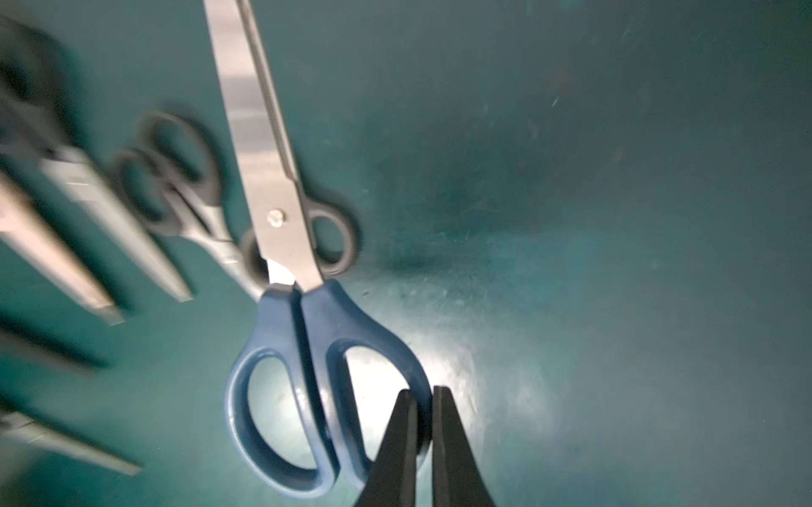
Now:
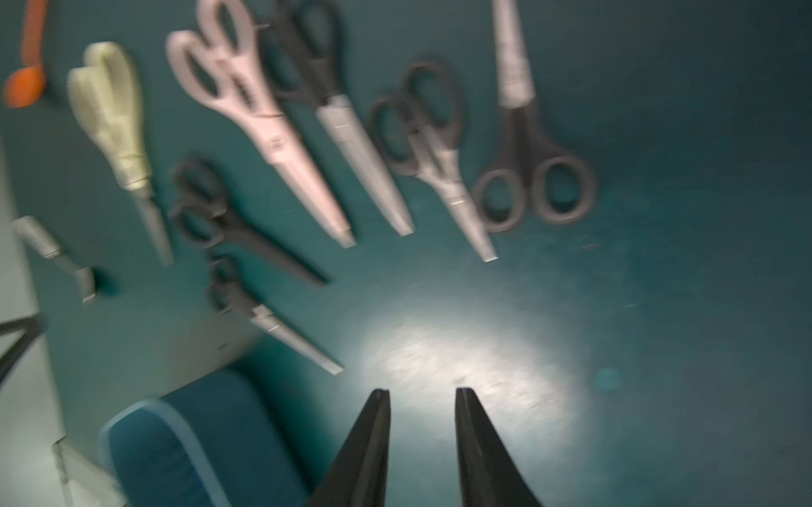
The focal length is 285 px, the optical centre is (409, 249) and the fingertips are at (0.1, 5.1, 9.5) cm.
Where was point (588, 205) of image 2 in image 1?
[351, 256]
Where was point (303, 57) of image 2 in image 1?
[6, 102]
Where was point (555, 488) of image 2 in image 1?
out of view
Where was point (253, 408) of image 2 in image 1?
out of view
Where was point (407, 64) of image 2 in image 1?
[147, 115]
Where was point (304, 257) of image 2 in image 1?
[64, 342]
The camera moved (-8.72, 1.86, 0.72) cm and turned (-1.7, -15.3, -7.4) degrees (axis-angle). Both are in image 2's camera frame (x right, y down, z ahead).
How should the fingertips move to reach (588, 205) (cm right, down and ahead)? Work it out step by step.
Match in image 1: (351, 256)
Lens distortion: small
Without the rotation = (351, 256) rotated by (1.7, 15.3, 7.4) degrees = (428, 245)
Shift in x = 428 - 588 = -160 px
Pixels from centre = 428 - 409 = 19 px
Depth = (focal length * move right - pixels from centre * move ahead) / shift = (285 * (-8.72) - 19 * 0.72) / (-160) = (-2485.2 - 13.68) / (-160) = -2498.88 / (-160) = 15.6 cm
Right of the camera: about 9.8 cm
Down from the camera: about -2.2 cm
Offset = (right, down, depth) - fingertips = (9.8, -2.2, 15.6) - (0.1, 5.1, 9.5) = (9.7, -7.3, 6.1) cm
Between the fingers? no
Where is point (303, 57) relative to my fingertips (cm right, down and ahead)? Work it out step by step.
Match in image 1: (6, 102)
Lens distortion: small
Without the rotation = (6, 102) rotated by (1.7, 15.3, 7.4) degrees = (186, 95)
Shift in x = 186 - 303 = -117 px
Pixels from centre = 186 - 409 = -223 px
Depth = (focal length * move right - pixels from centre * move ahead) / shift = (285 * (-8.72) - (-223) * 0.72) / (-117) = (-2485.2 - (-160.56)) / (-117) = -2324.64 / (-117) = 19.9 cm
Right of the camera: about -7.4 cm
Down from the camera: about -12.5 cm
Offset = (right, down, depth) - fingertips = (-7.4, -12.5, 19.9) - (0.1, 5.1, 9.5) = (-7.5, -17.6, 10.4) cm
Between the fingers? no
